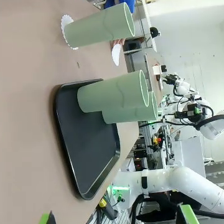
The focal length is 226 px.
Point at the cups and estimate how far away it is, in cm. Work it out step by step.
Location: (112, 95)
Edges: (77, 94), (147, 88)
Apparent span = sqrt((147 - 77)^2 + (94 - 88)^2) = 70 px
Real span ≈ 16.7 cm
Depth = focal length * real span / apparent span = 226 * 16.7 / 70 = 53.9 cm
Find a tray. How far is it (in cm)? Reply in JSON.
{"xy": [87, 151], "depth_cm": 55.0}
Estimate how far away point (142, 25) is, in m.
3.653
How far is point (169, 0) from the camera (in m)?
3.494
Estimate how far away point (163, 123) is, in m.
2.656
